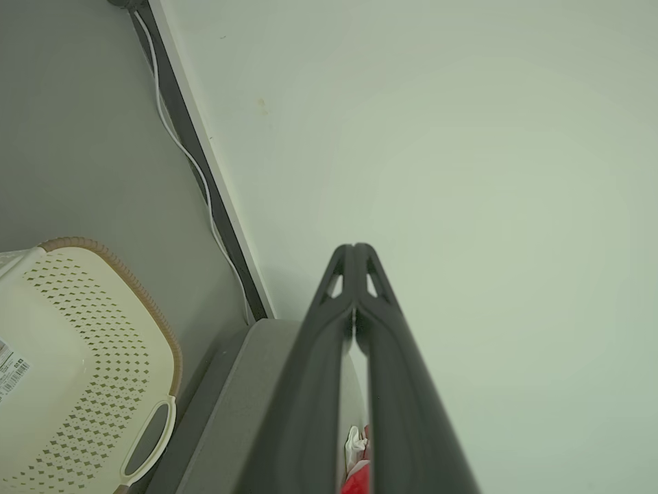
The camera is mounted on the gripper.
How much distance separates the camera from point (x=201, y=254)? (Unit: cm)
about 68.7 centimetres
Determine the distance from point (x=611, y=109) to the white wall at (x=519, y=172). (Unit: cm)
about 14.5 centimetres
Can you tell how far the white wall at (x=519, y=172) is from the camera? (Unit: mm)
about 532 millimetres
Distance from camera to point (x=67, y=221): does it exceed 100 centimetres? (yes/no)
no
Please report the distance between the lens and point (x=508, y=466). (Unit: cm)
about 114.9 centimetres
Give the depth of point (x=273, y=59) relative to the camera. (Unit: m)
about 0.505 metres
